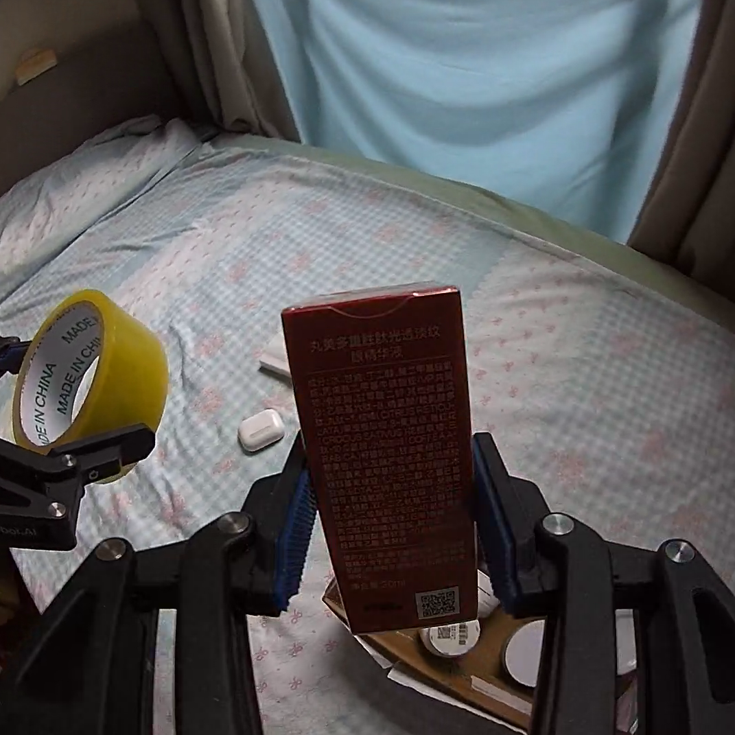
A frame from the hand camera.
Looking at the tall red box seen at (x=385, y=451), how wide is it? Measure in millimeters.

About 39 millimeters.

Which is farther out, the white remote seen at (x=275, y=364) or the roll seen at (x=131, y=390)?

The white remote is farther.

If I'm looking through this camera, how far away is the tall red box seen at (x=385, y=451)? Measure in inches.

Roughly 4 inches.

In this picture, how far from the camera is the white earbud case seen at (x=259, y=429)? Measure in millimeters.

It's 497 millimeters away.

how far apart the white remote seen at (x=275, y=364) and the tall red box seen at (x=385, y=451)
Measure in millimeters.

approx 489 millimeters

